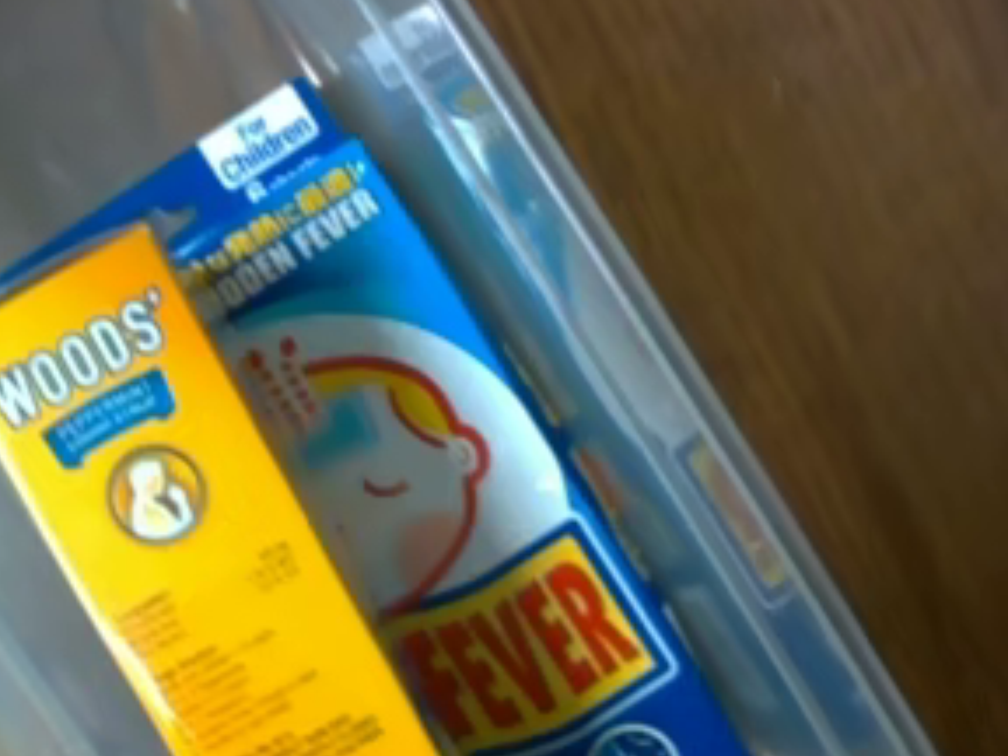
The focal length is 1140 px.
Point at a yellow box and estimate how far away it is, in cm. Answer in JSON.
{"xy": [89, 372], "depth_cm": 18.7}
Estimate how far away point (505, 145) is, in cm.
27.7
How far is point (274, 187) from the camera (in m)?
0.262
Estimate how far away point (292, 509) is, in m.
0.191
